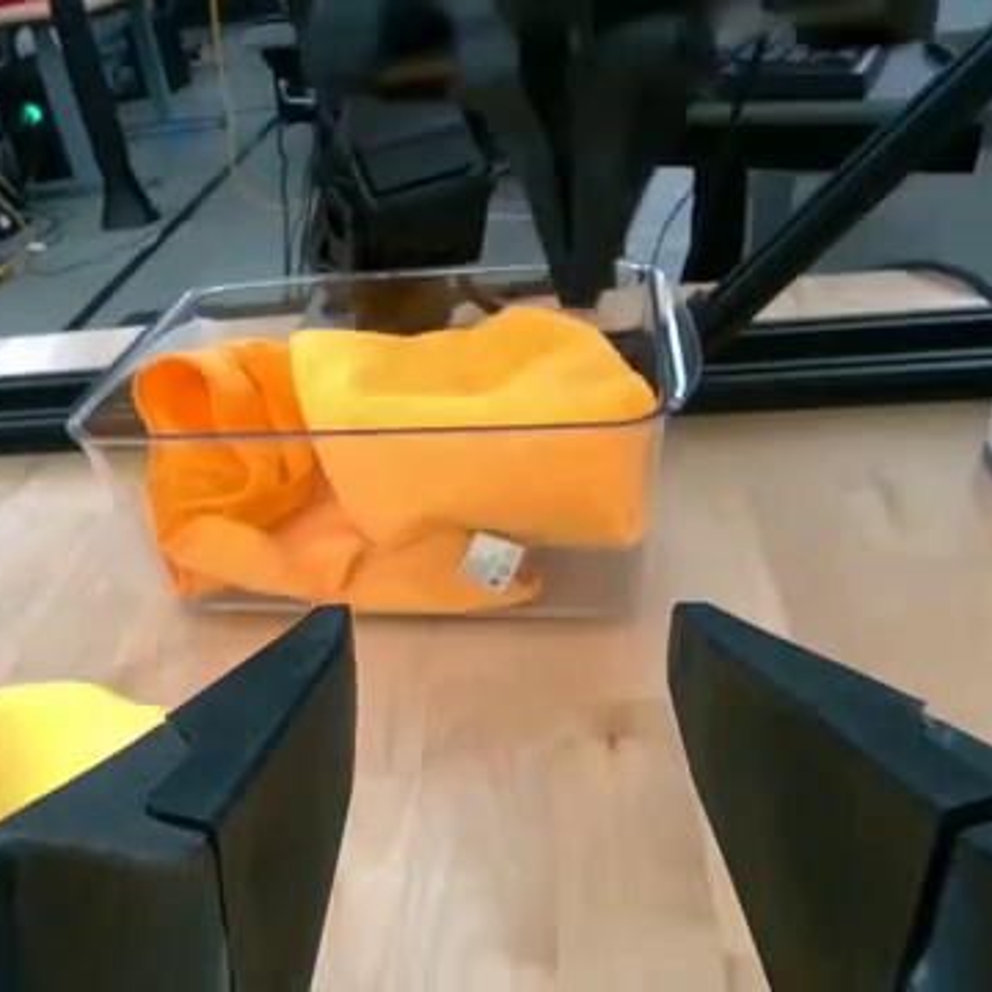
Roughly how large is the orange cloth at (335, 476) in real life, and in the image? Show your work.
Actual span: about 20.7 cm
Edges: (146, 498), (652, 440)
Span in pixels = sqrt((652 - 146)^2 + (498 - 440)^2) = 509 px
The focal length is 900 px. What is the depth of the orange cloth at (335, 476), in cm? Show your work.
Distance = focal length * actual span / span in pixels = 900 * 20.7 / 509 = 36.6 cm
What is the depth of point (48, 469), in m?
0.534
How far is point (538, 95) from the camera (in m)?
0.264
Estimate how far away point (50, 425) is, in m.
0.544
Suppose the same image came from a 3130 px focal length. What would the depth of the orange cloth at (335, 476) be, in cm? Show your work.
Distance = focal length * actual span / span in pixels = 3130 * 20.7 / 509 = 127.3 cm
